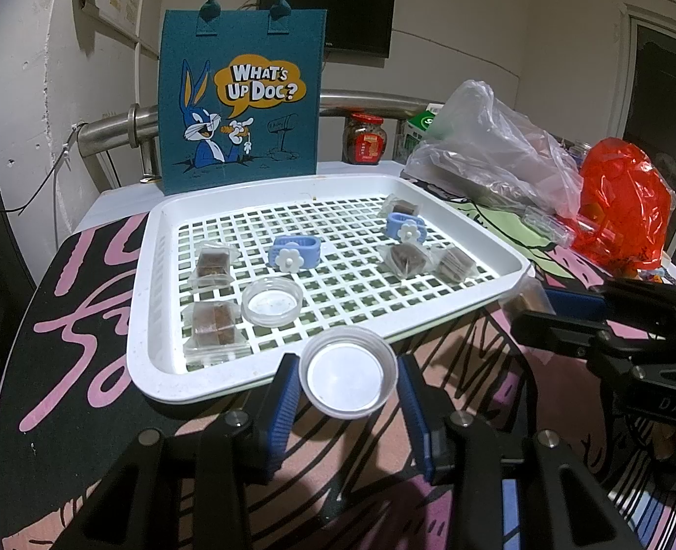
- Which of the tray seen at column 157, row 295 or pixel column 164, row 174 is the shorter distance from the camera?
- Should be the tray seen at column 157, row 295.
- In this picture, how far from the camera is pixel column 385, row 356? Report lengths in millimeters.
- Its depth is about 129 mm.
- Given pixel column 414, row 236 and pixel column 249, row 65, return the one farther from the camera.
- Pixel column 249, row 65 sits farther back.
- I want to know how far pixel column 221, row 147 is from the camera. Report lengths in millimeters.
- Close to 416 mm.
- What depth would a depth sensor at the camera report for pixel column 381, row 369? Report lengths in millimeters.
- 128 mm.
- More than 200 mm between the camera and pixel column 536, row 147?
- Yes.
- What is the Euclidean distance between pixel column 385, row 356 and the tray seen at column 157, row 295? Report lengths in millimeters.
- Around 159 mm.
- If I drew a straight line from pixel column 249, row 65 to pixel column 221, row 147, how long would it be? Report lengths in millimeters.
- 139 mm
